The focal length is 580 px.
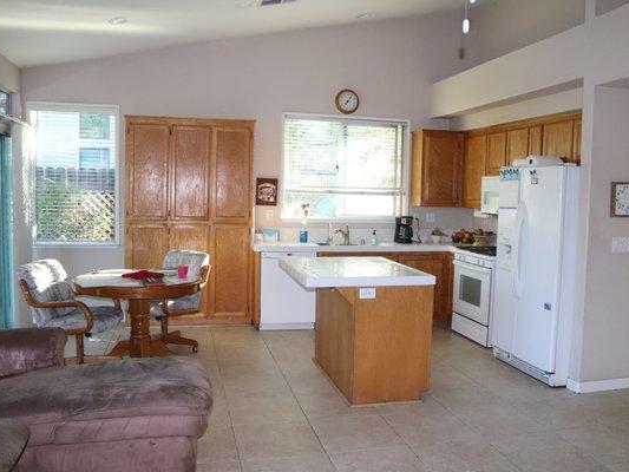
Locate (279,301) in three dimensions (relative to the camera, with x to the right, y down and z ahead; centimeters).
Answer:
(-37, 69, 609)

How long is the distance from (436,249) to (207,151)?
2.71 m

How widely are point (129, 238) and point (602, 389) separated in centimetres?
459

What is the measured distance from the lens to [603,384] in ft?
14.5

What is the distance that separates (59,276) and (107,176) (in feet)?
5.70

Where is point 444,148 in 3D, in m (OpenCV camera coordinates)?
(1.52, -1.03, 6.73)

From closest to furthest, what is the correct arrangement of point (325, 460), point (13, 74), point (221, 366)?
1. point (325, 460)
2. point (221, 366)
3. point (13, 74)

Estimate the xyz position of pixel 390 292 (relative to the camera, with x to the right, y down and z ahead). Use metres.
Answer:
(0.52, 0.38, 3.95)

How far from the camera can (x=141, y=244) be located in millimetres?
6072

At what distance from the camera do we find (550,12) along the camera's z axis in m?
5.76

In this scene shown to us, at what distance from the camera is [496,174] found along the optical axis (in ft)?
20.1

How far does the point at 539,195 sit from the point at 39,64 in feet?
16.5

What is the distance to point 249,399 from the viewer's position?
411 centimetres

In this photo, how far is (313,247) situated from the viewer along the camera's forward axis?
20.2 feet

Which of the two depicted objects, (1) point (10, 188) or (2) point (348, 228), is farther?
(2) point (348, 228)

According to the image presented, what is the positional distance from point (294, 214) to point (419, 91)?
6.95 ft

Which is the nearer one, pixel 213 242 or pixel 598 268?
pixel 598 268

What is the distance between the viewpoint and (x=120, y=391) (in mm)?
2802

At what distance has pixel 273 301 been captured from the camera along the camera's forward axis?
6079 millimetres

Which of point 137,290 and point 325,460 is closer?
point 325,460

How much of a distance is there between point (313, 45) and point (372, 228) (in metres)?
2.22

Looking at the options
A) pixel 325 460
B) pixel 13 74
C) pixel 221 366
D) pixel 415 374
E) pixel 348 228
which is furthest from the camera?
pixel 348 228

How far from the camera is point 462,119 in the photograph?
681 centimetres
